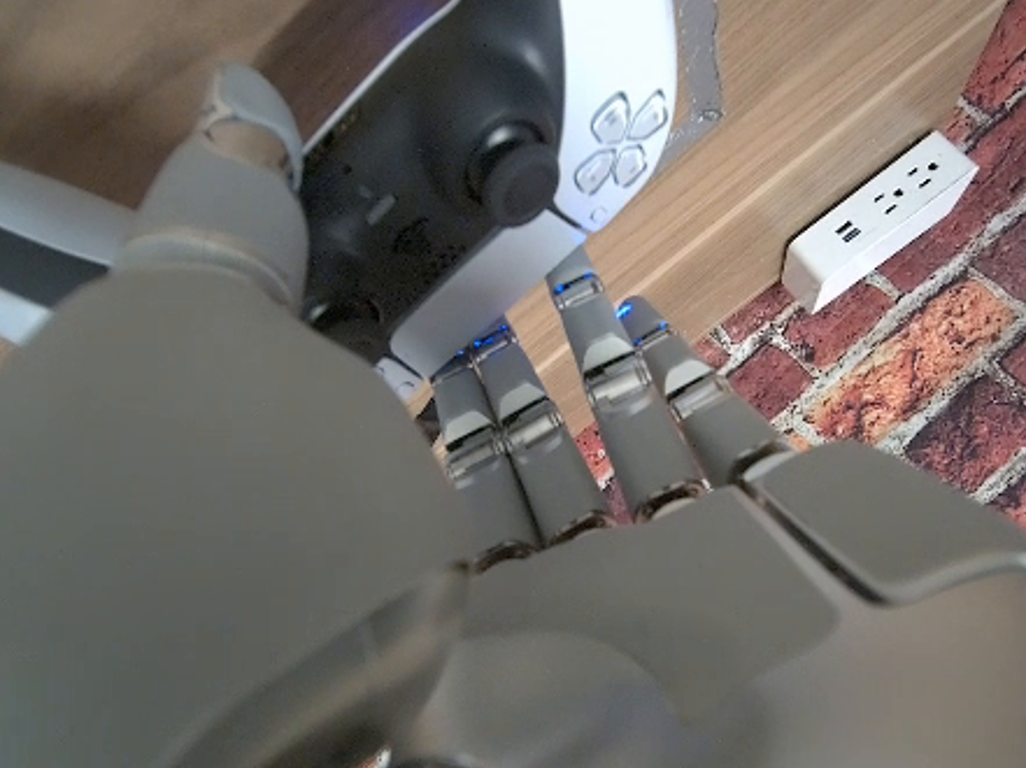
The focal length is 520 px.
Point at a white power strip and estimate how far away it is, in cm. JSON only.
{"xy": [906, 196], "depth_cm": 40.8}
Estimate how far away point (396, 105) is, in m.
0.097
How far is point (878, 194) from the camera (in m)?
0.413
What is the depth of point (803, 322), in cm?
49.2
